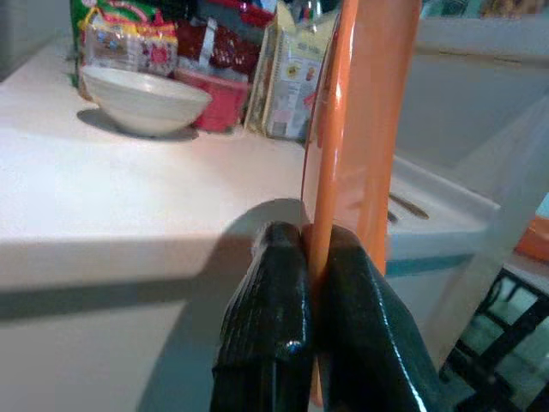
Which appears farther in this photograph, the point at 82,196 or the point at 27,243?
the point at 82,196

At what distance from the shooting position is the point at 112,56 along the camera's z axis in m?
0.501

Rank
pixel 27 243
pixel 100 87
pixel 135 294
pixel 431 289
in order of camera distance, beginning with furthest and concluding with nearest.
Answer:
pixel 431 289
pixel 100 87
pixel 135 294
pixel 27 243

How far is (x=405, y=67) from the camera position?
7.57 inches

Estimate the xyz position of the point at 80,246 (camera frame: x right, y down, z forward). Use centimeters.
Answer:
(-11.9, 2.5, 20.9)

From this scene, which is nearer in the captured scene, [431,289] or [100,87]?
[100,87]

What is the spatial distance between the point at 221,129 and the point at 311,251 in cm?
48.9

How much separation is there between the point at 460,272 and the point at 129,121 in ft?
1.518

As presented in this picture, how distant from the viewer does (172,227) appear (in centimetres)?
24.2

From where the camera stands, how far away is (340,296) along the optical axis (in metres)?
0.064

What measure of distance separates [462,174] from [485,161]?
0.111ft

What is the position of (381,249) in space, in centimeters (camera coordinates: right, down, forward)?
(6.2, 2.6, 20.7)

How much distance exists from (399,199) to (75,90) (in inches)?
20.62

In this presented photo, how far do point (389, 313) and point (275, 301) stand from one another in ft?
0.066

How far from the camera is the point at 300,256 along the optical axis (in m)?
0.071

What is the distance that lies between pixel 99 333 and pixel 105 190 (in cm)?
10.5

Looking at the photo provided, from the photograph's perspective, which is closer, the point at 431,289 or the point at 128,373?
the point at 128,373

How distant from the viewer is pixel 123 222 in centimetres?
23.1

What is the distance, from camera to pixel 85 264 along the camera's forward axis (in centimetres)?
21.7

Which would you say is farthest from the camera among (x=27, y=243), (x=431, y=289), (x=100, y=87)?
(x=431, y=289)

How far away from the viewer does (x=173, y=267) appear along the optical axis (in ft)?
0.814

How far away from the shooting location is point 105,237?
210 mm

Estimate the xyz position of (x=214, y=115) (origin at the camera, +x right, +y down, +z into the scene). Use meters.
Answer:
(-0.093, -0.135, 0.517)
